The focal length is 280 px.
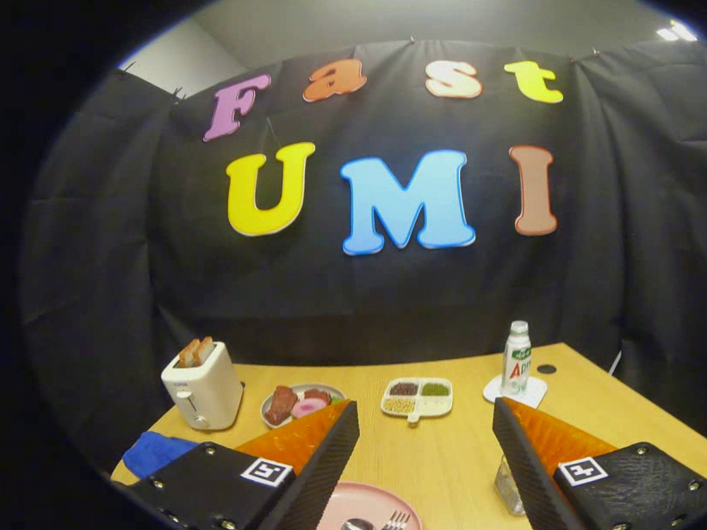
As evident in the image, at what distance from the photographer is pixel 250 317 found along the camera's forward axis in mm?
790

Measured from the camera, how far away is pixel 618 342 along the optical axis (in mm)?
617

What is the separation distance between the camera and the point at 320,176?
0.73 m

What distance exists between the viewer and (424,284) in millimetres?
716

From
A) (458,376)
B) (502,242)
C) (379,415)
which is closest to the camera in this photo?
(379,415)

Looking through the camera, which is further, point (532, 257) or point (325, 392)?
point (532, 257)

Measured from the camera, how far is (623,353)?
1.879 feet

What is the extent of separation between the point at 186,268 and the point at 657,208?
1474 millimetres

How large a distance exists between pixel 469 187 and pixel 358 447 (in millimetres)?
733

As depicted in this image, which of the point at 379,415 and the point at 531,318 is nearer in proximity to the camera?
the point at 379,415

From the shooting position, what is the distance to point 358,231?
0.72m

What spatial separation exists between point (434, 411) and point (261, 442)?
1.583ft

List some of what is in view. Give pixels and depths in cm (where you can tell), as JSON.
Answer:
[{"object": "big light wooden table", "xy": [459, 478], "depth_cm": 27.1}, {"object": "blue cloth", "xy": [153, 452]}, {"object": "white toaster", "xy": [203, 389], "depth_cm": 43.4}, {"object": "see-through wire cutlery holder", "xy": [508, 487]}, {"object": "round pink plate", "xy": [381, 504]}, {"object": "white plastic bottle", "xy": [517, 358], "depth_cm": 46.9}]

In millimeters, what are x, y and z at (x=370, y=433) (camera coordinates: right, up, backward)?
(11, -347, -429)

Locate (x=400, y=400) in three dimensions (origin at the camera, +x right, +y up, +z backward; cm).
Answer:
(8.4, -31.8, -51.2)

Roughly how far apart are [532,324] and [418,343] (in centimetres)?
35.3

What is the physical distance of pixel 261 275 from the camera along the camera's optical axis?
772mm

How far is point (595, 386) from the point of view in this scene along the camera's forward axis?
383 millimetres
